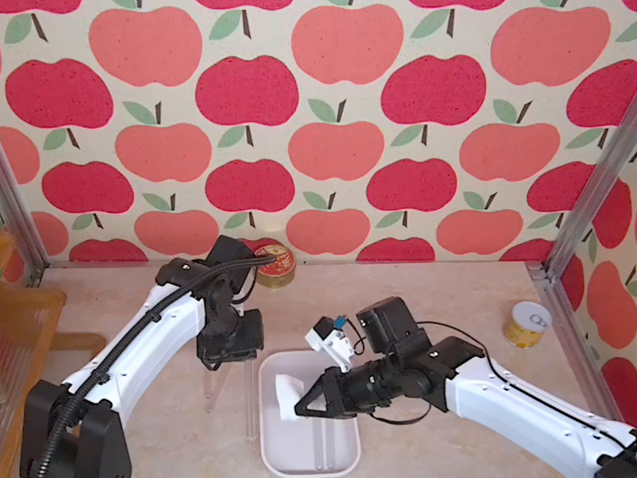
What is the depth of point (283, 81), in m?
0.955
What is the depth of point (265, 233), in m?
1.211
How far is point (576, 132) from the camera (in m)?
1.017
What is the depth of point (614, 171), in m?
1.037
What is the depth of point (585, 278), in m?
1.161
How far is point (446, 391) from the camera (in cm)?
60.7
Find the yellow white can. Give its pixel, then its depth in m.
(528, 322), 1.057 m
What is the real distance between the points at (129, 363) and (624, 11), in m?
0.941
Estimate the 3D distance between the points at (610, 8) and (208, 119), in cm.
68.5
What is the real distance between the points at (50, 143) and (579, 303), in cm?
114.4
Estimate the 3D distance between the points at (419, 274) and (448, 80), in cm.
42.2
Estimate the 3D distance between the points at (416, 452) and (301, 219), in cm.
54.0
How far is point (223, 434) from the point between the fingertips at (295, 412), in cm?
21.2
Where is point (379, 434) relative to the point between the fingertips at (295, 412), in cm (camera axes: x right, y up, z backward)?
16.0, -7.0, -16.5
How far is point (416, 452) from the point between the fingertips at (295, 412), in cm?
27.7
